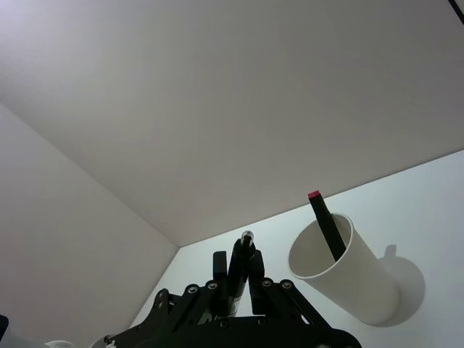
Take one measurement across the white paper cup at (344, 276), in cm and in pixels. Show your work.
Actual size ~ 7.1 cm
Endpoints: (329, 299), (366, 244)
Size in pixels = sqrt((366 - 329)**2 + (299 - 244)**2) = 66 px
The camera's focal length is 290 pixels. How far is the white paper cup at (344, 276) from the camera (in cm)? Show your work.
Distance from the camera = focal length * actual size / size in pixels = 290 * 7.1 / 66 = 31.2 cm
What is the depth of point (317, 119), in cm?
47.6
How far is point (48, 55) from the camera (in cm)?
63.0
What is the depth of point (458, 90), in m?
0.364
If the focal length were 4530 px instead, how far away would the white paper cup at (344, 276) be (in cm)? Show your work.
Distance from the camera = focal length * actual size / size in pixels = 4530 * 7.1 / 66 = 487.3 cm
